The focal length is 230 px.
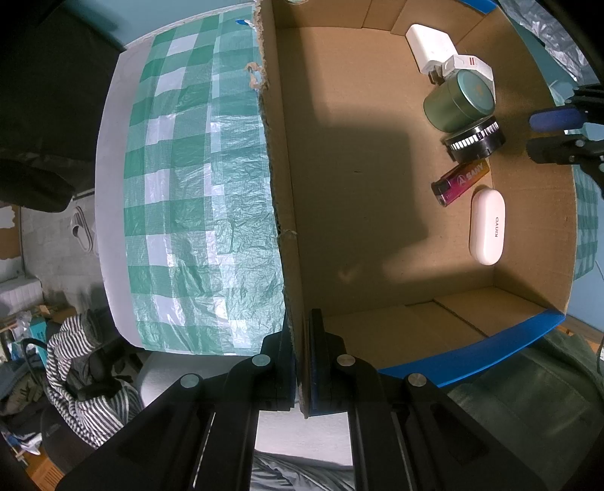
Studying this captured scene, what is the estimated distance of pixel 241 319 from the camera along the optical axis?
200 millimetres

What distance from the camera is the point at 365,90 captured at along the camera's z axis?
0.17 meters

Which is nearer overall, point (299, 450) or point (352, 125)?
point (352, 125)

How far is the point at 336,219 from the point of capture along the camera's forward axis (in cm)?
18.7

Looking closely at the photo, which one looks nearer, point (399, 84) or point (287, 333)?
point (287, 333)

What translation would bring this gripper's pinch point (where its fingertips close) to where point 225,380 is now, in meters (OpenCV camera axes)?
(-0.025, 0.008, -0.063)

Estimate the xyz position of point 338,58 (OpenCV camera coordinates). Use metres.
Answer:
(0.037, -0.190, 0.162)

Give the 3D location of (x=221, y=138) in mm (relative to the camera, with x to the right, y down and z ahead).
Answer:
(-69, -102, 177)

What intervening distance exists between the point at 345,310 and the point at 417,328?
0.220ft

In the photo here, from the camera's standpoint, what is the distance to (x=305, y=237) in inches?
7.42

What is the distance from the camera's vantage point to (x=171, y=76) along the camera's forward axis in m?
0.16

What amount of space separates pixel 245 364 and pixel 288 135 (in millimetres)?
171

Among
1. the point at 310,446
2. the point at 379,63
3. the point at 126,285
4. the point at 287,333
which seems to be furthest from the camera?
the point at 310,446

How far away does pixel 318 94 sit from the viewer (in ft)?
0.56

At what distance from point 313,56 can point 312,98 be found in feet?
0.18

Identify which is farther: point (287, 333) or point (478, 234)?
point (478, 234)

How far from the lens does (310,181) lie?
0.596 feet

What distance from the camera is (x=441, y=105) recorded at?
0.14m

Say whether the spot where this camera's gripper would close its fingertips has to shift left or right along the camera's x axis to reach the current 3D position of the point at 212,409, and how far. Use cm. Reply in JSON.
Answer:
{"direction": "left", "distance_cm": 3.0}

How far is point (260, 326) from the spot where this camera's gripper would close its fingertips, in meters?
0.09

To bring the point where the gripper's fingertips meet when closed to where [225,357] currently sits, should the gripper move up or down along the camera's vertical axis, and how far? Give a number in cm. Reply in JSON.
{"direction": "down", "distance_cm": 7.1}

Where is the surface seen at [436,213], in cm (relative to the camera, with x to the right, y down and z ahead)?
(12.7, -3.8, 18.6)

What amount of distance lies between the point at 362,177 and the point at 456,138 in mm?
95

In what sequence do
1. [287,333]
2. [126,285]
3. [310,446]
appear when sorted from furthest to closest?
[310,446], [126,285], [287,333]

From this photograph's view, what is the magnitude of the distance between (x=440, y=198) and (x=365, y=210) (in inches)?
2.94

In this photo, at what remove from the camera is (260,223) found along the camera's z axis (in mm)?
189
